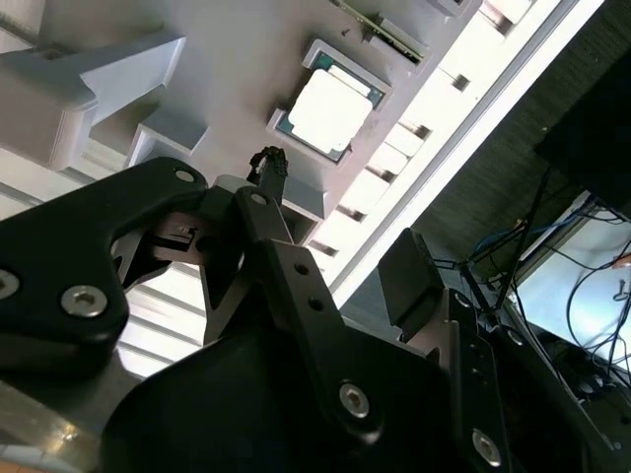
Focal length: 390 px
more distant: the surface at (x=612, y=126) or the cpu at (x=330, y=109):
The surface at (x=612, y=126)
